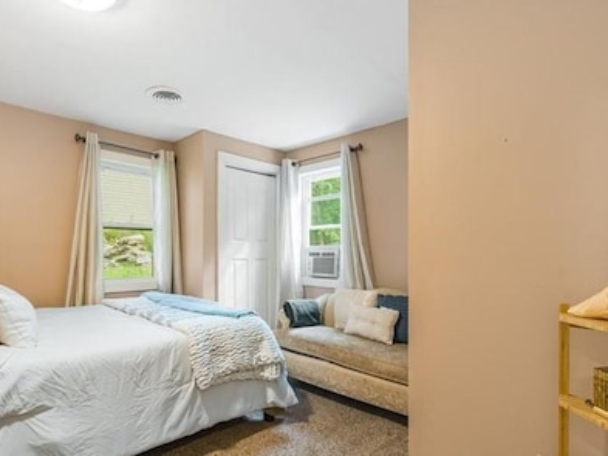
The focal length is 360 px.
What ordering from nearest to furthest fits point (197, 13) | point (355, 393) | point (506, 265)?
1. point (506, 265)
2. point (197, 13)
3. point (355, 393)

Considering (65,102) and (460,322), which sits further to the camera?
(65,102)

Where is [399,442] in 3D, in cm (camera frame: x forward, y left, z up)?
(219, -58, -135)

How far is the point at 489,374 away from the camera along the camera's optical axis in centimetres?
141

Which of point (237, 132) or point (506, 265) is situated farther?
point (237, 132)

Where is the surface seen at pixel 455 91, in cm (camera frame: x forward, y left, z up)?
(159, -61, 56)

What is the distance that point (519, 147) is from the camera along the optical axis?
1412 millimetres

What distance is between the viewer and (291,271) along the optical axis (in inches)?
166

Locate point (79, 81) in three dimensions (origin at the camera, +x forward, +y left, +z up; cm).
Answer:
(257, 167, 107)

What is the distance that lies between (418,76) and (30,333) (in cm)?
227

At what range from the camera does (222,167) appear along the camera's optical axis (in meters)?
3.79

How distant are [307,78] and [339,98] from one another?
444 millimetres

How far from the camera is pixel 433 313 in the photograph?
62.1 inches

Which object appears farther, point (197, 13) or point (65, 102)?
point (65, 102)

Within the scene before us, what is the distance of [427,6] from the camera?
172 cm

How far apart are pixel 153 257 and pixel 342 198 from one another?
2.13 m

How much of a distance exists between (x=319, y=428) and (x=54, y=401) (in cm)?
161

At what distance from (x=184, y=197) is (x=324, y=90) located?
190 centimetres

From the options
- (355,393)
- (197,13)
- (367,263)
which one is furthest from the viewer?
(367,263)

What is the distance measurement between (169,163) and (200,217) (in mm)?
750

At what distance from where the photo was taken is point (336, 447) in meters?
2.10

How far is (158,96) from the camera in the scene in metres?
2.84

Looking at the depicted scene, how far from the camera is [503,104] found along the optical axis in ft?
4.80
